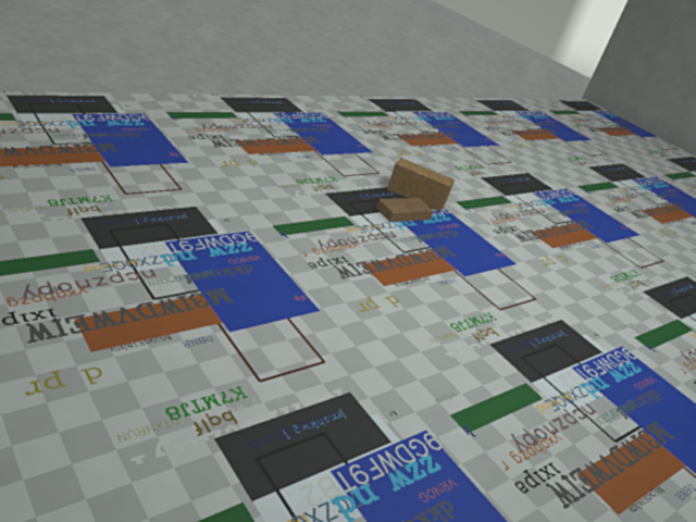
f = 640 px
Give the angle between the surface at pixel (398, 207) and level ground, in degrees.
2 deg

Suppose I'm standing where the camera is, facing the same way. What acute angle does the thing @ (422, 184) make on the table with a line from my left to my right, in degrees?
23 deg

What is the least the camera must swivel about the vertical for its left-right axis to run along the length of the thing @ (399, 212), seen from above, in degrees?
29 deg

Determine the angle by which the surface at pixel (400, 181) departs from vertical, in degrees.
0 deg

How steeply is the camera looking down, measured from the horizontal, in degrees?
32 deg

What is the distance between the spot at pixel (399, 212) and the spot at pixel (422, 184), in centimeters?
7.8 cm

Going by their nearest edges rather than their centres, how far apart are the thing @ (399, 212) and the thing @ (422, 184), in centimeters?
1.4 cm

